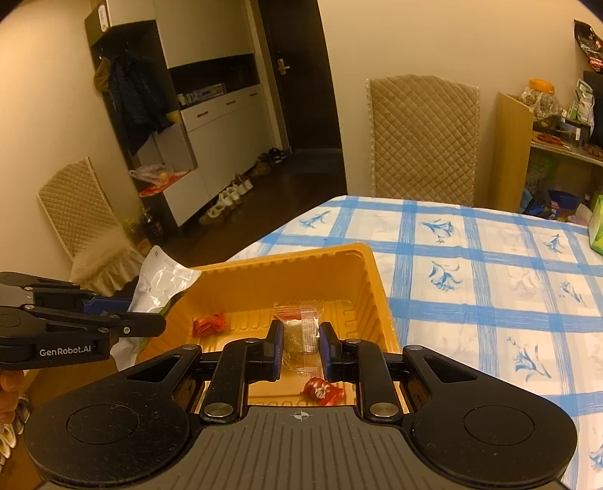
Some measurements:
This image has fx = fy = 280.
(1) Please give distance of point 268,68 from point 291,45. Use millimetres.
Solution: Looks like 364 mm.
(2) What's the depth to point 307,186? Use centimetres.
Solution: Somewhere near 235.9 cm.
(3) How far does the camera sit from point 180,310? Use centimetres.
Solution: Close to 34.8 cm.
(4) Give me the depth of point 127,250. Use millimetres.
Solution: Roughly 1319 mm.
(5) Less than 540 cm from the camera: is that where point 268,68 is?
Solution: yes
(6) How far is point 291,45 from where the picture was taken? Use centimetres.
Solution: Maybe 231.9 cm.
